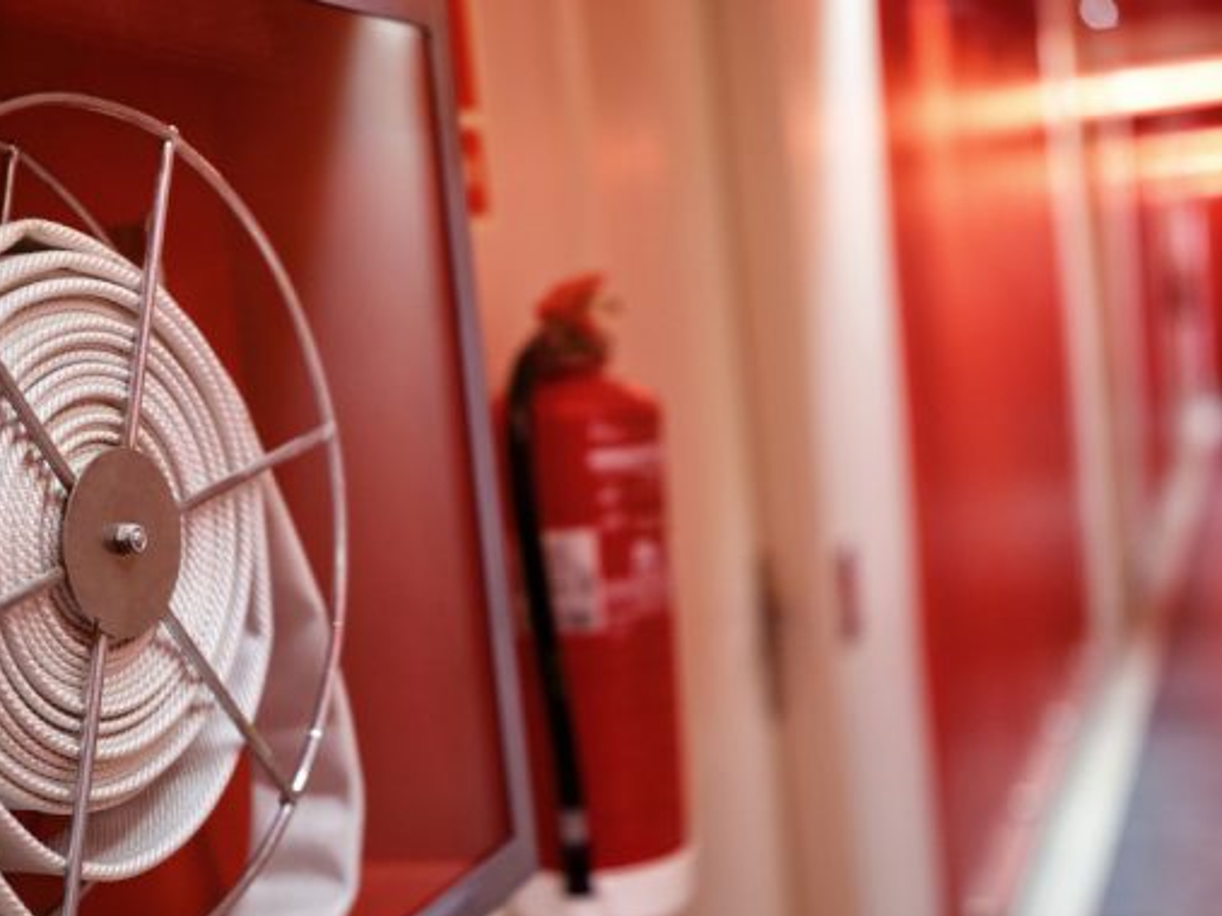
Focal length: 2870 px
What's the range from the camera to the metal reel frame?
around 1.45 m
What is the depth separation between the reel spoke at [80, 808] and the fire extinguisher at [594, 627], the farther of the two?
around 0.60 m
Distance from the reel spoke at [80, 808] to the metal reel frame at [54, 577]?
around 0.12 m
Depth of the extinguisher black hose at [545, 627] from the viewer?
around 2.06 m
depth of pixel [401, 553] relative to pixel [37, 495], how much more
around 0.32 m
